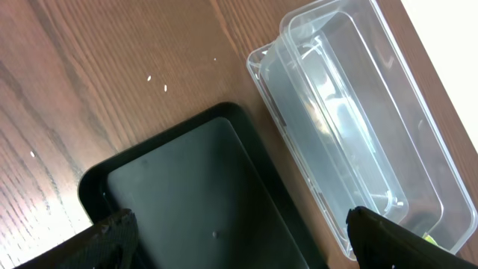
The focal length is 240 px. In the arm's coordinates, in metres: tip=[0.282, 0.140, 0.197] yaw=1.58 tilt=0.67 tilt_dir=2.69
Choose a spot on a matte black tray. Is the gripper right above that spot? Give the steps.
Matte black tray: at (195, 179)
Where the gripper would land: (182, 184)
Offset right in the image ≈ 0.015 m
Offset up in the image ≈ 0.006 m
Image right, in the arm's axes = (cos(yaw), sin(yaw)) = (cos(1.58), sin(1.58)) = (-0.009, 1.000)
Image up, in the arm's axes = (-sin(yaw), cos(yaw)) = (-1.000, -0.009)
Move = offset right · image right + offset up · image up = 0.015 · (-0.009, 1.000) + 0.006 · (-1.000, -0.009) = (-0.006, 0.015) m
New position = tip + move = (0.282, 0.140) + (-0.006, 0.015) = (0.276, 0.155) m
Length of the move = √((-0.006)² + 0.015²) = 0.016 m
Lined up (within 0.02 m)? 0.016 < 0.02, so yes
